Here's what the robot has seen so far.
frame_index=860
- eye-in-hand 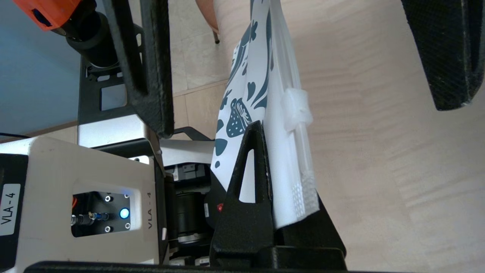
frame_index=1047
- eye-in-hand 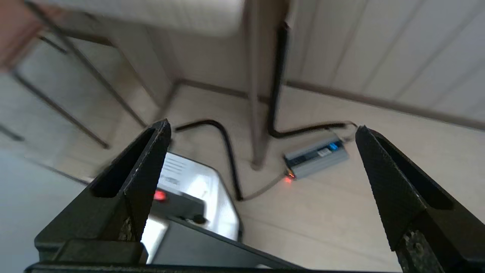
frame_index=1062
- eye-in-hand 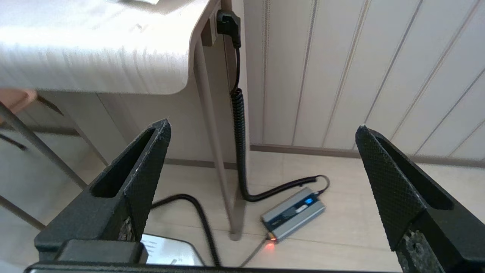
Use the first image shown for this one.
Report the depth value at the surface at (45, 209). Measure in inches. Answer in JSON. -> {"value_in": 8.7}
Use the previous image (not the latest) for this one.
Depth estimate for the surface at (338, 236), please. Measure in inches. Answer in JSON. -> {"value_in": 34.1}
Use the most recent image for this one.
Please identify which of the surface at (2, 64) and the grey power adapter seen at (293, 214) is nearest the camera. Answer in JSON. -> {"value": "surface at (2, 64)"}
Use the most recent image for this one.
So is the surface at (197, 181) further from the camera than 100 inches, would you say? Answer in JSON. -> {"value": false}
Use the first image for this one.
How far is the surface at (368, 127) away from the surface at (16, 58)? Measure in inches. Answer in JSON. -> {"value_in": 41.9}
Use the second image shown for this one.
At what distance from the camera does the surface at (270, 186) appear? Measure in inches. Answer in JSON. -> {"value_in": 36.1}
